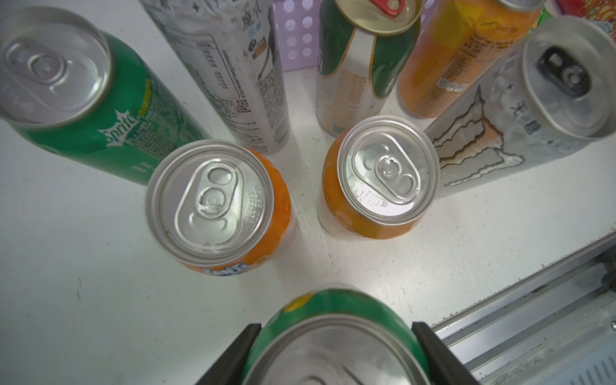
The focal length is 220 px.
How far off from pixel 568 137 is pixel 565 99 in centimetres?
1.7

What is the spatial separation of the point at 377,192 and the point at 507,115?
0.230ft

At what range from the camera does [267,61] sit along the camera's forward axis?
4.82 inches

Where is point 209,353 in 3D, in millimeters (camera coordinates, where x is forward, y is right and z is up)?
(192, -104, -123)

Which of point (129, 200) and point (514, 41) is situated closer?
point (514, 41)

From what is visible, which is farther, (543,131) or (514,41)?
(514,41)

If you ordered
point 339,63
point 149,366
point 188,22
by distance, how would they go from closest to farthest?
point 188,22 → point 339,63 → point 149,366

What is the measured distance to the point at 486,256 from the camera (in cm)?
23.8

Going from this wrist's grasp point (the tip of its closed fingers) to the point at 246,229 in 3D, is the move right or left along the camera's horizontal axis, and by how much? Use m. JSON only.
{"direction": "left", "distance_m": 0.037}

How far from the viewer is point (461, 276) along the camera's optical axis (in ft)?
0.757

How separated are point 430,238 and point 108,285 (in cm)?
30.7

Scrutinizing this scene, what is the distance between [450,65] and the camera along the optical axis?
0.176 meters

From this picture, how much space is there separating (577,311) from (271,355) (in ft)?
1.162

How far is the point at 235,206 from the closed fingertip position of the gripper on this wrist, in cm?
6.5

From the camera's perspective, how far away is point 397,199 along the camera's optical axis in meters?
0.114

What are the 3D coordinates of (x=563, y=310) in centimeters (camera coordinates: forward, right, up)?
(24.0, 26.6, -10.8)

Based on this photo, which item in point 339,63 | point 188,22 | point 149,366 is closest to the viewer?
point 188,22

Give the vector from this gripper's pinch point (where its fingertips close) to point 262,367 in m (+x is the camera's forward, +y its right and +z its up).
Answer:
(-0.029, -0.020, 0.004)

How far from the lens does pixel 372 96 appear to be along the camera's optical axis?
16.5cm

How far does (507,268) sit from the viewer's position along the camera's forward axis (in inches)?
9.41

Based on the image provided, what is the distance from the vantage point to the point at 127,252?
194 millimetres

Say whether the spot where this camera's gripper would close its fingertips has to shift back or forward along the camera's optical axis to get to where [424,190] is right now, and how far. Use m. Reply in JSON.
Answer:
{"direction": "forward", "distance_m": 0.021}

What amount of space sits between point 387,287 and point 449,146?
139 millimetres

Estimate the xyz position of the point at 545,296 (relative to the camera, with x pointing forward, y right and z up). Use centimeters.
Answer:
(24.0, 24.4, -9.4)

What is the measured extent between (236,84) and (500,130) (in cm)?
14.1

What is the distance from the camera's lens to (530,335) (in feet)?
0.762

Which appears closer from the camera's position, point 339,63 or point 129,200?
point 339,63
